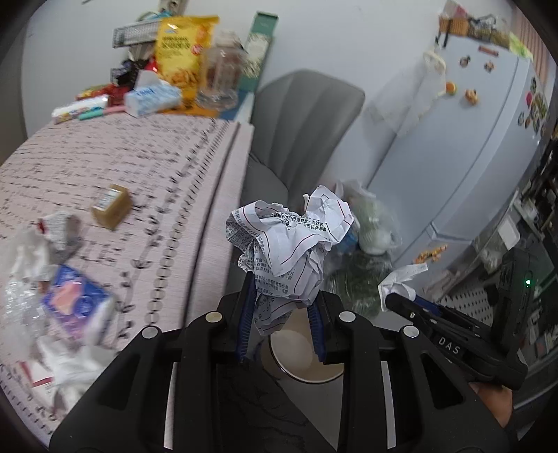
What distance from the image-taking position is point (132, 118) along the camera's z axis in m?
0.379

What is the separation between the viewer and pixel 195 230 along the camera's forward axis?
22.4cm

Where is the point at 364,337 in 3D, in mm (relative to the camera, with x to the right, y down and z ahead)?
(31, 41, 64)

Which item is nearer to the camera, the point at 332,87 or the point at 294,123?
the point at 332,87

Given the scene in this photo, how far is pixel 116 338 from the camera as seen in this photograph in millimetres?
121

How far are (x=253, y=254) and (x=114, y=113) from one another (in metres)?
0.588

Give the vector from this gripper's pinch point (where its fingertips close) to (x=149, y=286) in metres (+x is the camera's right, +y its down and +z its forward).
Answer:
(-0.118, 0.024, 0.035)

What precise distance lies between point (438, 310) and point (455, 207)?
65.6 cm

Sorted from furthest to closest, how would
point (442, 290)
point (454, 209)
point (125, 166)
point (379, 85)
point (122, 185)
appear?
point (442, 290)
point (379, 85)
point (454, 209)
point (125, 166)
point (122, 185)

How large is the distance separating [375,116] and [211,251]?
1.025 meters

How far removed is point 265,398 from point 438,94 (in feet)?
3.482

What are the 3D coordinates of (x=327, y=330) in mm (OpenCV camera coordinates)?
(19, 41, 73)

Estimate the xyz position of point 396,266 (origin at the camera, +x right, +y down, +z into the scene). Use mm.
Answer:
(548, 198, 876)

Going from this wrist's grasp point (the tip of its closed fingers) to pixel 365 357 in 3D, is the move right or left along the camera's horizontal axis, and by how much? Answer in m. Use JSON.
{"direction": "right", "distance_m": 0.028}

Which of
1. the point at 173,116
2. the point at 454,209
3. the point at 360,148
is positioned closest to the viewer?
the point at 173,116

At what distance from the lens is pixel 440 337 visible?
0.109 m

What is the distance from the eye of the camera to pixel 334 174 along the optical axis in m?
1.135

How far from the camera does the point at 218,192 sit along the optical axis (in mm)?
280

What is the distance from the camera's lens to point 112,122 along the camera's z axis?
13.81 inches

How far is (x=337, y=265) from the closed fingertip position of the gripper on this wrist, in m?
0.946

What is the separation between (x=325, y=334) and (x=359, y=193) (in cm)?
98.2

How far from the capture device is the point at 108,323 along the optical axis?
12.6 centimetres

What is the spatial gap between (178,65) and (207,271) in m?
0.631

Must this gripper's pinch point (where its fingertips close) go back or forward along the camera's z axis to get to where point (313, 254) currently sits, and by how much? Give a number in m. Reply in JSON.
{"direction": "back", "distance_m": 0.035}

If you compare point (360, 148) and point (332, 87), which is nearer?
point (332, 87)

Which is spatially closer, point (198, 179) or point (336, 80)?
point (198, 179)

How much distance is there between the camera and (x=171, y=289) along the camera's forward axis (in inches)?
6.76
